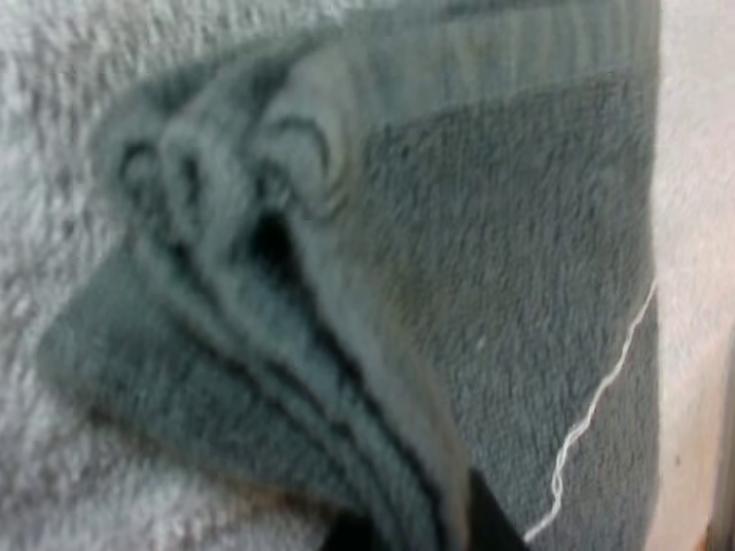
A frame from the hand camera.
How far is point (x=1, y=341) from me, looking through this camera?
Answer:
8.2 cm.
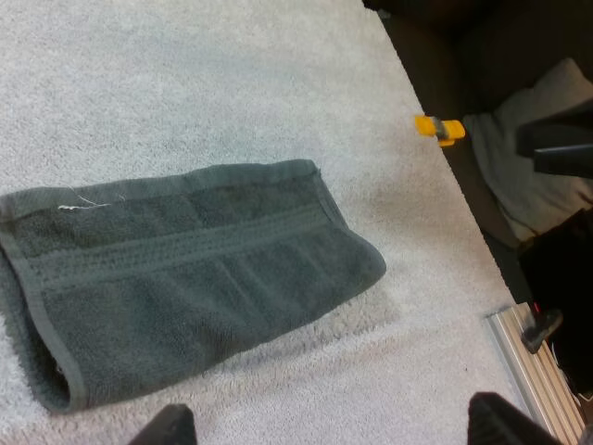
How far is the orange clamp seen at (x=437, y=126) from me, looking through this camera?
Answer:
72.3 cm.
